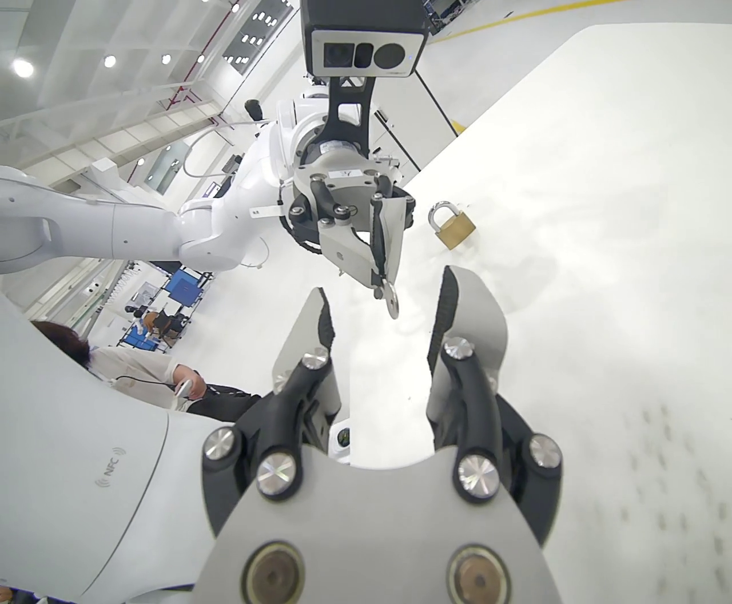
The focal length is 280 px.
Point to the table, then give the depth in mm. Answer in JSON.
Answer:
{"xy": [600, 170], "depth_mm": 267}

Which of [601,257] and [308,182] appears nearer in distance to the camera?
[308,182]

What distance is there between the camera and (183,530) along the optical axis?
0.244 m

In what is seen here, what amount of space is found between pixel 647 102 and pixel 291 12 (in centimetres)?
684.5

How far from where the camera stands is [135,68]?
4.008 metres

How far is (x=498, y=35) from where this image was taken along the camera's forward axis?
2979mm

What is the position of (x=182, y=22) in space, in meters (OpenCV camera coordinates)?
(-3.065, -4.353, 4.076)

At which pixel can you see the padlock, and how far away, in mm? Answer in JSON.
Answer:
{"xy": [455, 225], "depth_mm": 350}

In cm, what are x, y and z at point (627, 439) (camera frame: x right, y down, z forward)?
(15.1, 9.0, 14.7)

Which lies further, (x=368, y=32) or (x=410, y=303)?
(x=410, y=303)

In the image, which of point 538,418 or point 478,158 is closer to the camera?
point 538,418

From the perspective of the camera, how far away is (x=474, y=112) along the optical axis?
2252 mm

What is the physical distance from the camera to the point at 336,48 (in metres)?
0.145

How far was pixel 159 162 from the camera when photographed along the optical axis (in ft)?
16.677

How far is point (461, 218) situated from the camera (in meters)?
0.346

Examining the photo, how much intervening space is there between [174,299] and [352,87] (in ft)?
18.137

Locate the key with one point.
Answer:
(391, 303)

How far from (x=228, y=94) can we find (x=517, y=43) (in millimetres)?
5310

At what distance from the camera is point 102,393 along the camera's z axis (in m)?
0.297

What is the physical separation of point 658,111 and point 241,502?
43.8 cm
